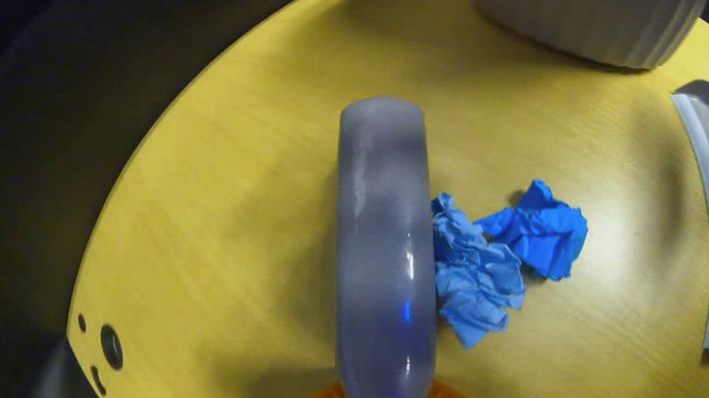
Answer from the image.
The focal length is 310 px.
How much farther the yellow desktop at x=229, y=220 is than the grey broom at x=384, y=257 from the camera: 8.8 cm.
